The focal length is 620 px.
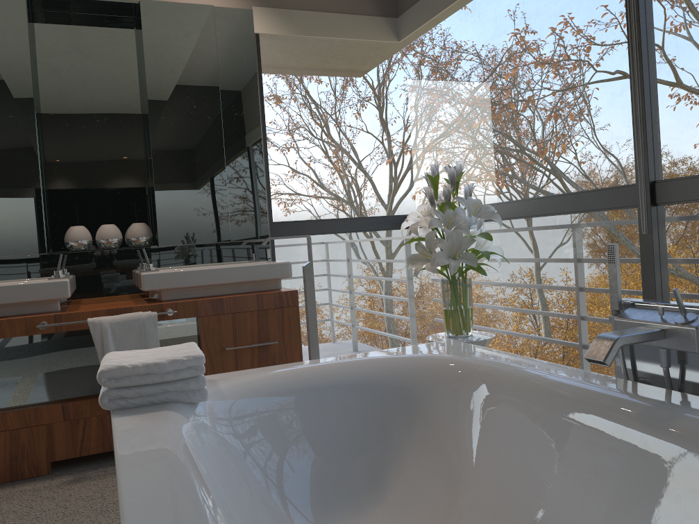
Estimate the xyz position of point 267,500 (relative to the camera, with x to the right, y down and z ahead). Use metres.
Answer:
(-0.25, 0.72, 1.87)

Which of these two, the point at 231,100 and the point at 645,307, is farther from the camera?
the point at 231,100

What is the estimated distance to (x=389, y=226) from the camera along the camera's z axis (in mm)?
3901

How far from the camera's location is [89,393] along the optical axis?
9.32ft

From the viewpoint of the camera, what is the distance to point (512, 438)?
1.83m

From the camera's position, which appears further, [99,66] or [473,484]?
[99,66]

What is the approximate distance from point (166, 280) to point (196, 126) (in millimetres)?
945

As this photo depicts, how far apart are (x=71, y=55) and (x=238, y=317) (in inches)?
69.0

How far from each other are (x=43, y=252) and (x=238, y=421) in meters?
1.77

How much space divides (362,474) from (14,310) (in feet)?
5.82

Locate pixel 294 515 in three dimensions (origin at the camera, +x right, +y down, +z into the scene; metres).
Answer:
(-0.17, 0.78, 1.90)

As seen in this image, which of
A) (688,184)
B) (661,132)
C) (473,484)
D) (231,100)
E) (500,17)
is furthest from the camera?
(500,17)

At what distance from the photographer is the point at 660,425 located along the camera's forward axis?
4.60 feet

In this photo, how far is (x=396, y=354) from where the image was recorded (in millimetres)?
2308

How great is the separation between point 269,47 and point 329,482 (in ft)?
27.0

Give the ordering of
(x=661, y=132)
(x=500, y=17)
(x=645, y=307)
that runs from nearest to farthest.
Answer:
1. (x=645, y=307)
2. (x=661, y=132)
3. (x=500, y=17)

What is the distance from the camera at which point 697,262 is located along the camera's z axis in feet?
16.1

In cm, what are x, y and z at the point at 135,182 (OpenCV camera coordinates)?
(-122, -46, 351)

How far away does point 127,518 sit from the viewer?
1033 millimetres

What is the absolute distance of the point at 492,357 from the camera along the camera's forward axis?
2.13m

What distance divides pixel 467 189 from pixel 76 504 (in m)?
2.04

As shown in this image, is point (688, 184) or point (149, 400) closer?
point (149, 400)

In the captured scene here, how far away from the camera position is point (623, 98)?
13.4 feet
